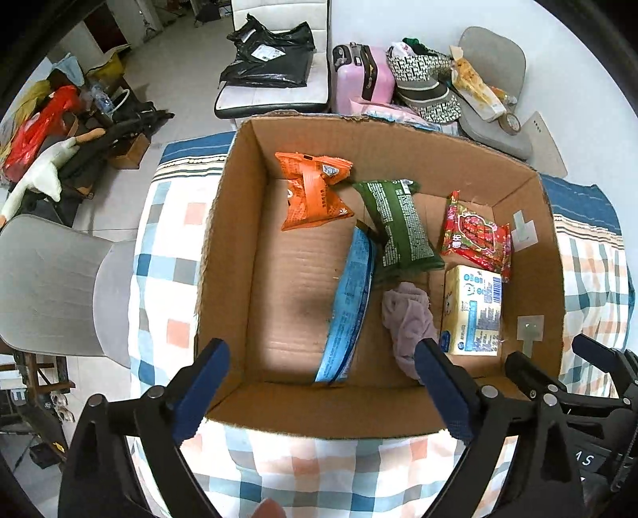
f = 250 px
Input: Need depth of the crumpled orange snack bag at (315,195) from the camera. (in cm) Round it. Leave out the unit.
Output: 22
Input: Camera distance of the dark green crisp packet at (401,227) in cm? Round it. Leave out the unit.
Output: 23
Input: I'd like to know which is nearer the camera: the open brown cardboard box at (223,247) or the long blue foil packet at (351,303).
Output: open brown cardboard box
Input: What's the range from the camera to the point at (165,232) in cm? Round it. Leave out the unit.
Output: 27
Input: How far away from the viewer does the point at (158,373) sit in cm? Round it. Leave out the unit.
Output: 24
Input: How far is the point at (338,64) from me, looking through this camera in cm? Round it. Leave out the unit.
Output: 69
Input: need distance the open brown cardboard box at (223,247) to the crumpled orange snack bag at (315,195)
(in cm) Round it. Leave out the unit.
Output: 10
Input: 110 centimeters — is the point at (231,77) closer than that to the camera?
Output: Yes
